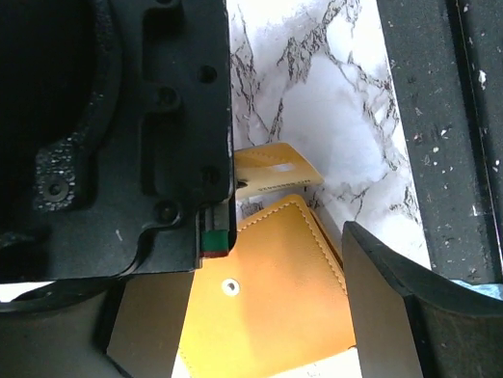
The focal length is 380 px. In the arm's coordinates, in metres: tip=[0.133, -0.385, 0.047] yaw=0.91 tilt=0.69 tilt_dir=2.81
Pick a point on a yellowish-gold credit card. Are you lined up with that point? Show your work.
Yellowish-gold credit card: at (271, 167)
Where the gripper would land if lowered straight down: (284, 212)
Error right in the picture ≈ 0.001 m
Error up in the picture ≈ 0.026 m
Picture right, in the arm's axes = (cos(yaw), sin(yaw)) = (cos(0.91), sin(0.91)) = (0.614, 0.790)
Picture up, in the arm's axes = (-sin(yaw), cos(yaw)) = (-0.790, 0.614)
Move = error right · picture right + error up · picture up = 0.001 · (0.614, 0.790) + 0.026 · (-0.790, 0.614) = (-0.020, 0.017) m
Target = tip + move = (0.133, -0.385) + (-0.020, 0.017) = (0.113, -0.368) m
Length of the move = √((-0.020)² + 0.017²) = 0.026 m
Lined up (within 0.02 m)? 0.026 ≥ 0.02, so no
